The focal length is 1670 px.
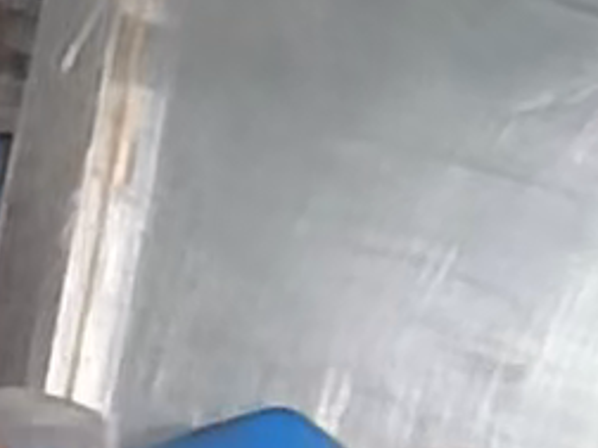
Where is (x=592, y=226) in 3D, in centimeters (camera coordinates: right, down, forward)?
(7.1, 0.1, 40.1)

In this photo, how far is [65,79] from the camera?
0.397 m

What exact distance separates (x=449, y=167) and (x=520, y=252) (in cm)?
2.7

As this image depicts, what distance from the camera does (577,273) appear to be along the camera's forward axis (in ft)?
1.307

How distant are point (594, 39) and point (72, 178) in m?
0.131

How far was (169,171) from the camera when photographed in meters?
0.407

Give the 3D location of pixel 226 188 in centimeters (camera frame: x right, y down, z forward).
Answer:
(-1.7, -0.9, 40.6)

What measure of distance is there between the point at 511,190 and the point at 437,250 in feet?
0.077

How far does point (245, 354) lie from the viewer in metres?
0.398

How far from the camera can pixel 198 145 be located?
408 mm

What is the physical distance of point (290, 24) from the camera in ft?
1.364

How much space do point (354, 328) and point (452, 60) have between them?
71 mm

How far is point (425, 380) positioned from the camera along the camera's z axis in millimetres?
395

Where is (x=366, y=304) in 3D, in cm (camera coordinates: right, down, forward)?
(1.6, 1.9, 40.0)

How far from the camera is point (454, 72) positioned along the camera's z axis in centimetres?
41.2

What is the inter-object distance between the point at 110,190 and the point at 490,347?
0.098 m

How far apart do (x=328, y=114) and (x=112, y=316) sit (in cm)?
7.1

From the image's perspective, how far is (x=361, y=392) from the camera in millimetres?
395
